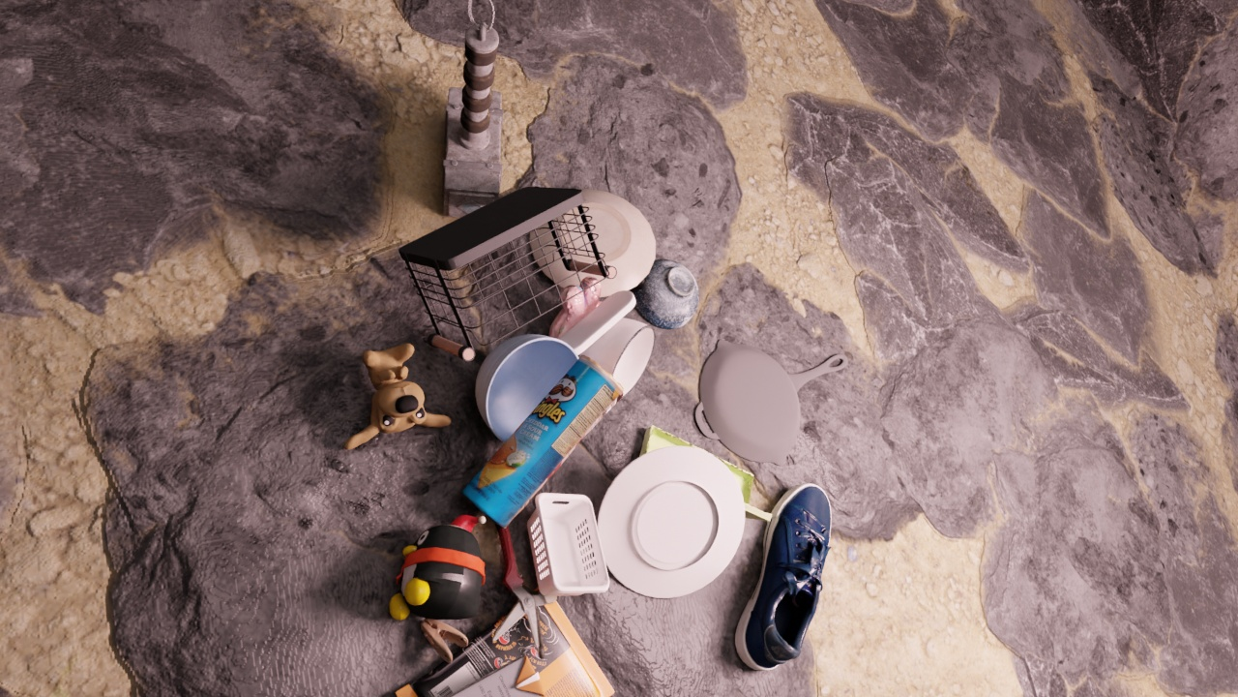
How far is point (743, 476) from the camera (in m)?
1.230
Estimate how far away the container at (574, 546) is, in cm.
110.2
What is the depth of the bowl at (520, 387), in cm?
115.1
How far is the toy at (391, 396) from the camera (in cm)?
107.1
